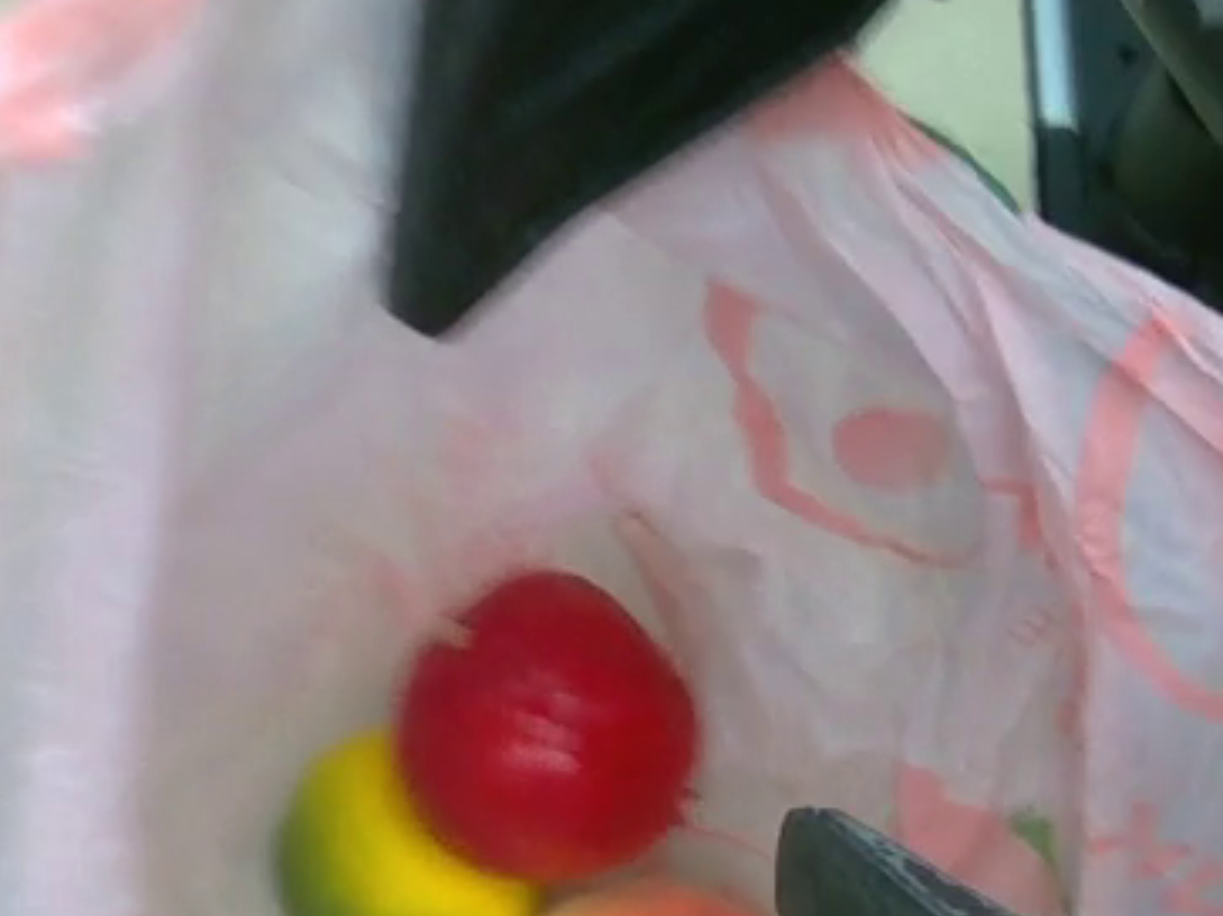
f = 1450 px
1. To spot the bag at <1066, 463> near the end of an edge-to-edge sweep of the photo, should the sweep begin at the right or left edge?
left
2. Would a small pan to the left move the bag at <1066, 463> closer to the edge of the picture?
yes
